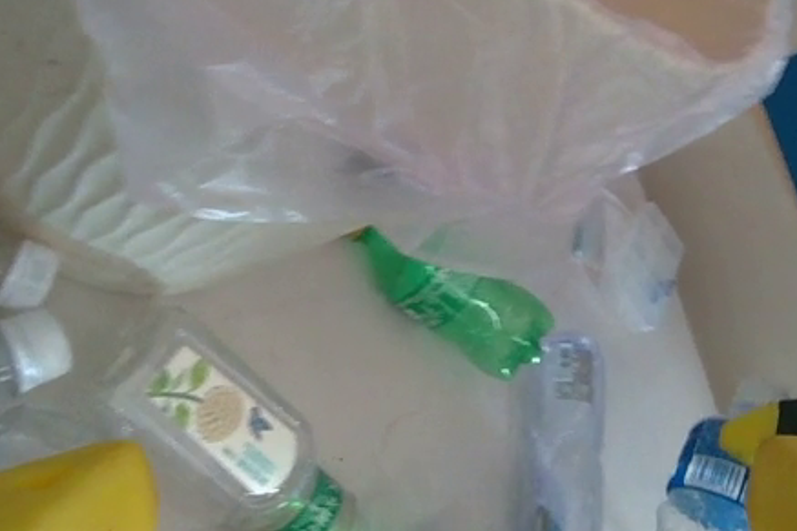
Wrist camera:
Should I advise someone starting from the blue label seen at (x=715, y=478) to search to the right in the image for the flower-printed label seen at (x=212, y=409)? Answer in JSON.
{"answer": "no"}
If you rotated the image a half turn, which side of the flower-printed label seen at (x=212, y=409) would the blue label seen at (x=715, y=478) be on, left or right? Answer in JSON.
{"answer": "left"}
